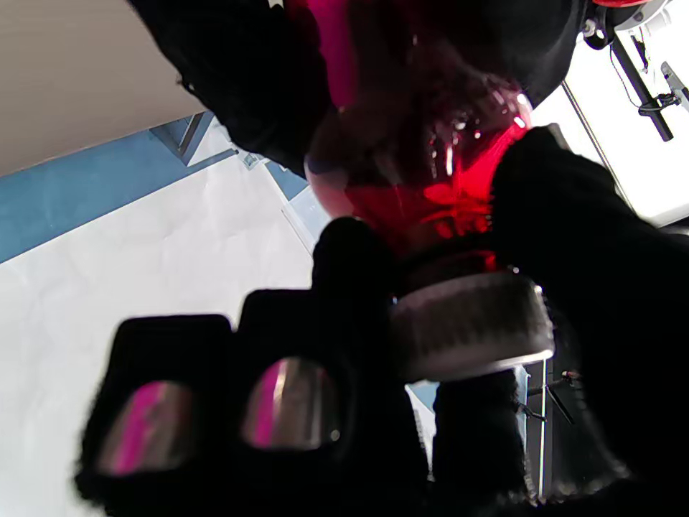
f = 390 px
Q: Say which is more distant from the camera: pixel (x=30, y=418) or pixel (x=151, y=217). Tell me briefly.
A: Farther: pixel (x=151, y=217)
Q: how far away is pixel (x=245, y=259) from the camera in this shot
Tell me briefly.
A: About 71.0 cm from the camera.
Q: Pixel (x=613, y=123) and pixel (x=518, y=288): which is further from the camera? Tell me briefly.
A: Pixel (x=613, y=123), it's more distant.
Q: Pixel (x=603, y=131) closer than pixel (x=59, y=479)?
A: No.
Q: Measure how far pixel (x=613, y=123) and pixel (x=30, y=418) are from each other. Tell me briefly.
A: Close to 294.8 cm.
Q: Pixel (x=245, y=259) from pixel (x=603, y=131), distance? Tell me briefly.
A: About 259.2 cm apart.
